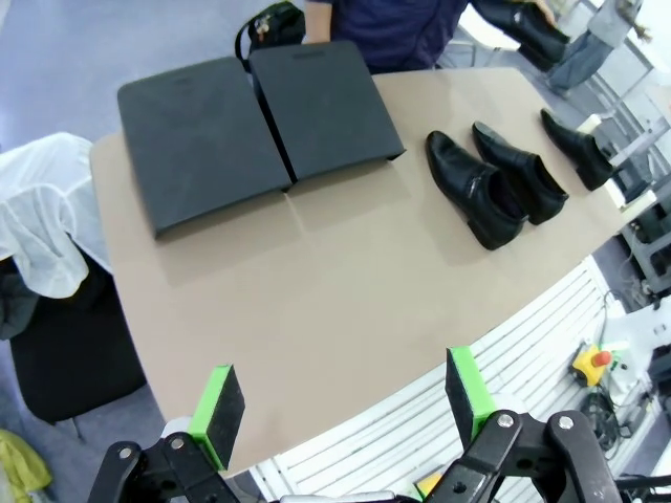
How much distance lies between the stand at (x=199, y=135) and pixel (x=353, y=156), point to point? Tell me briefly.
approx 25 cm

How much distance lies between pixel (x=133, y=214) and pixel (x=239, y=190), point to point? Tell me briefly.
approx 18 cm

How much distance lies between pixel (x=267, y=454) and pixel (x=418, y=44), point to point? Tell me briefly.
approx 92 cm

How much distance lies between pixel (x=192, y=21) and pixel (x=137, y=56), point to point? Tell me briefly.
approx 47 cm

